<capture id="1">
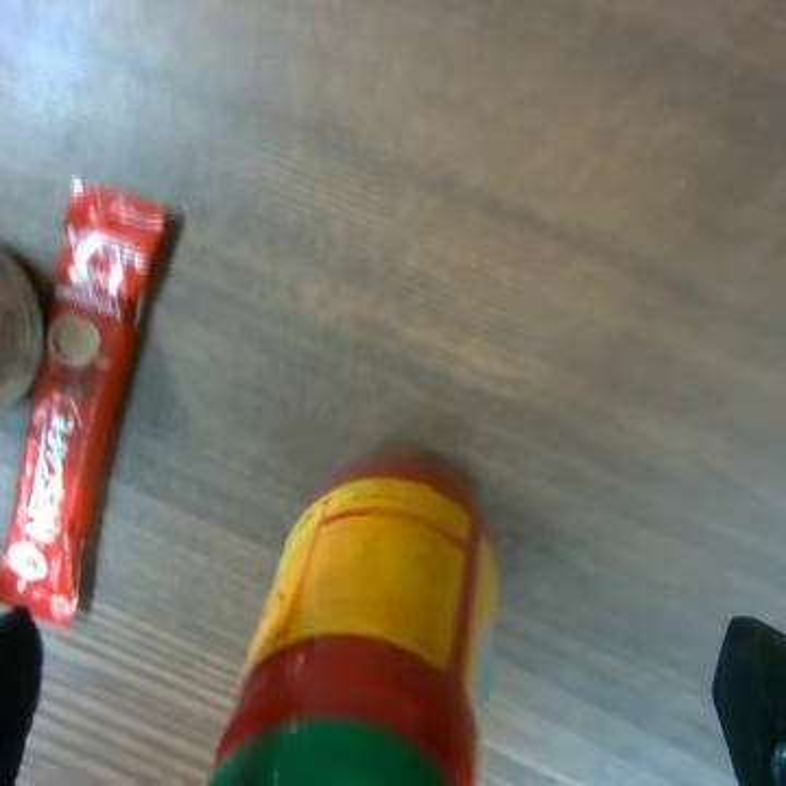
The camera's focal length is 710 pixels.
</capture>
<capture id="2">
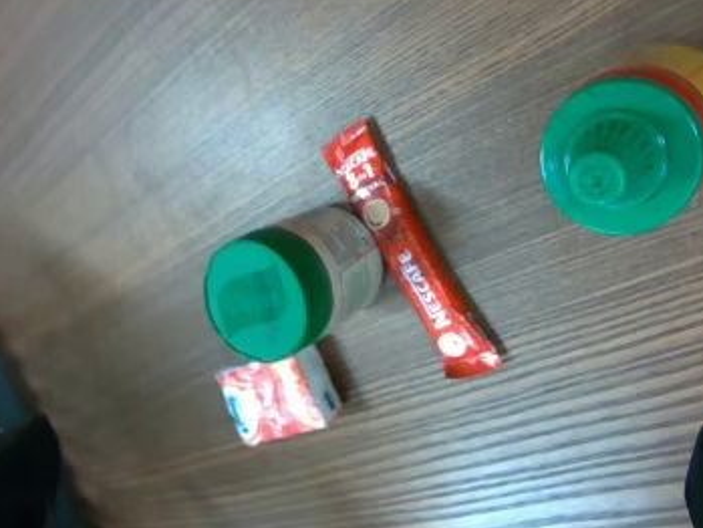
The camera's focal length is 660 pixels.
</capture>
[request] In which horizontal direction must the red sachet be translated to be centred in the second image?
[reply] left
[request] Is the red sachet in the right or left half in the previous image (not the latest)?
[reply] left
